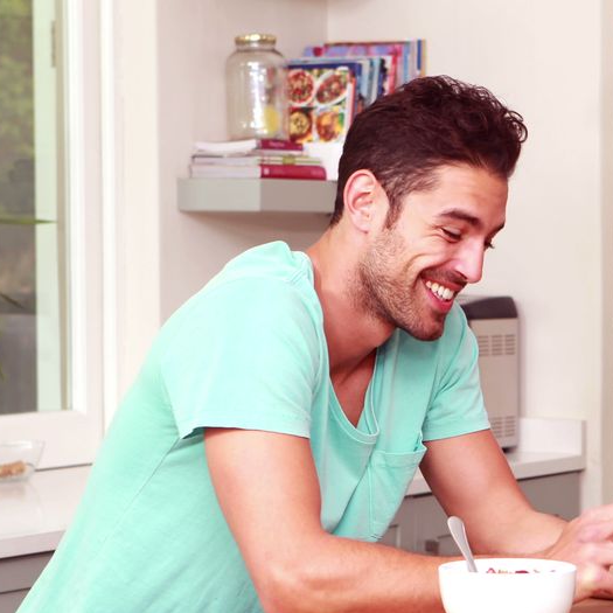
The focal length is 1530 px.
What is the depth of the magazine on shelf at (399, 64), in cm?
366.6
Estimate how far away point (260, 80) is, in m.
3.381
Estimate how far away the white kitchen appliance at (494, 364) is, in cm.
346.7
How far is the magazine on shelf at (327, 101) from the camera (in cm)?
353.7
